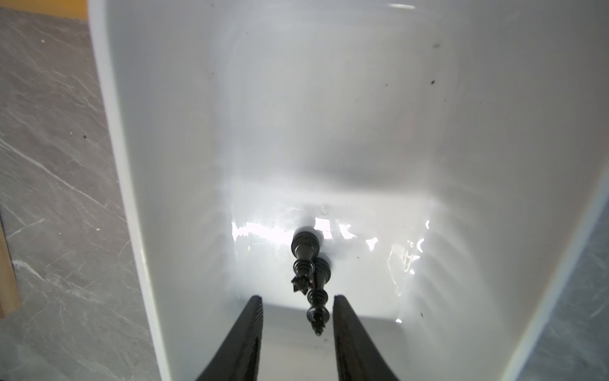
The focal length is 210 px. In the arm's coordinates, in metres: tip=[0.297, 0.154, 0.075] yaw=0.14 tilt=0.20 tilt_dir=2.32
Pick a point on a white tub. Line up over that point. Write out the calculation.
White tub: at (404, 126)
Where the gripper would land: (303, 241)
Error right in the image ≈ 0.058 m
Error up in the image ≈ 0.069 m
Image right, in the arm's axes = (cos(yaw), sin(yaw)) = (cos(0.14), sin(0.14)) = (0.990, 0.140)
Image up, in the arm's axes = (-sin(yaw), cos(yaw)) = (-0.140, 0.990)
Move = error right × image right + error up × image up = 0.058 × (0.990, 0.140) + 0.069 × (-0.140, 0.990) = (0.048, 0.076) m
Goal = tip + move = (0.297, 0.154) + (0.048, 0.076) = (0.345, 0.230) m
Length of the move = √(0.048² + 0.076²) = 0.090 m
Lined up before moving (within 0.02 m)? 0.090 ≥ 0.02, so no
